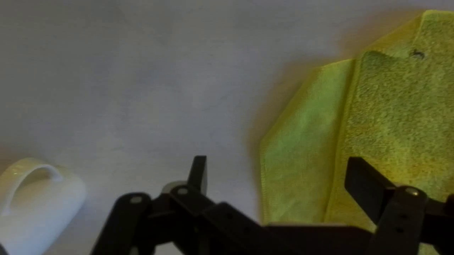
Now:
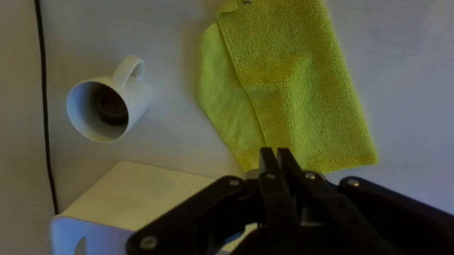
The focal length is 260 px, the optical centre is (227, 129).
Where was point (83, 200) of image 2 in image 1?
out of view
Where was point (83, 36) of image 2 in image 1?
out of view
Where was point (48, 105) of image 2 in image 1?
out of view
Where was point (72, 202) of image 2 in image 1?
out of view
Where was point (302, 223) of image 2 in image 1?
on the gripper
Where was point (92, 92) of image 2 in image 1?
out of view
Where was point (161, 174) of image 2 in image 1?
out of view
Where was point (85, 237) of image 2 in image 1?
out of view
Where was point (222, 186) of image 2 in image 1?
on the gripper
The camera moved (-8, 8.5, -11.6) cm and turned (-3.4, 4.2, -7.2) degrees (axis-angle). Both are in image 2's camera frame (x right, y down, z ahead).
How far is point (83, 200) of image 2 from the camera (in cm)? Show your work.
Match in image 1: out of view, so can't triangulate
Depth by eye ≈ 34.3 cm
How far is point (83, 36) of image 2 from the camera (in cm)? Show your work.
Match in image 1: out of view, so can't triangulate
Depth by eye ≈ 39.5 cm
